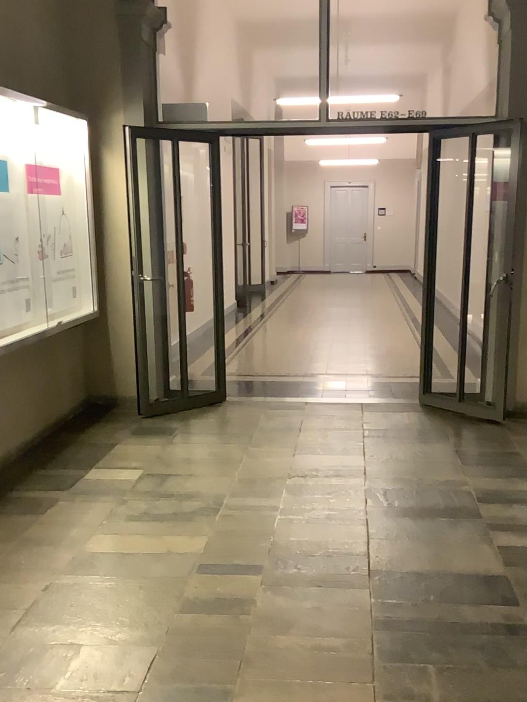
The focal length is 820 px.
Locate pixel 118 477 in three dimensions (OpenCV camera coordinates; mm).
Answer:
(-845, 740, 4789)

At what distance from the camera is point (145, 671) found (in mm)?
2735

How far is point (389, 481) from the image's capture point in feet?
15.2

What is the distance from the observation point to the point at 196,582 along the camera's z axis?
3.42m

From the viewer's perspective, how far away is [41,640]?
9.67ft

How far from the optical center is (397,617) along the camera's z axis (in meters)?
3.08

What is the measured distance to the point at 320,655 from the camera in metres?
2.82

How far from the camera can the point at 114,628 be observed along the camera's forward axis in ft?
9.92

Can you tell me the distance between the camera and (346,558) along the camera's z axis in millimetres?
3633

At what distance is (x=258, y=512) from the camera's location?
13.8ft
